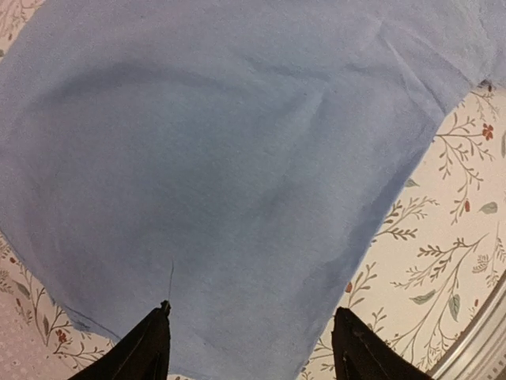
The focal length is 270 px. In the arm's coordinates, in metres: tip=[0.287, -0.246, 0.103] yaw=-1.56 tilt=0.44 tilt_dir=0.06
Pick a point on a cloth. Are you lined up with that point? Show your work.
Cloth: at (225, 144)
Spot straight below the gripper: (255, 256)
Error right in the image ~ -0.021 m
Error up in the image ~ 0.082 m
Image right, in the arm's axes = (cos(yaw), sin(yaw)) = (cos(-1.56), sin(-1.56)) = (0.011, -1.000)
Image up, in the arm's axes = (-sin(yaw), cos(yaw)) = (1.000, 0.011)
Move = error right * image right + error up * image up = -0.021 * (0.011, -1.000) + 0.082 * (1.000, 0.011) = (0.082, 0.022) m
New position = tip + move = (0.287, -0.246) + (0.082, 0.022) = (0.369, -0.224) m
Length of the move = sqrt(0.082**2 + 0.022**2) = 0.085 m
Lined up (within 0.02 m)? 0.085 >= 0.02, so no
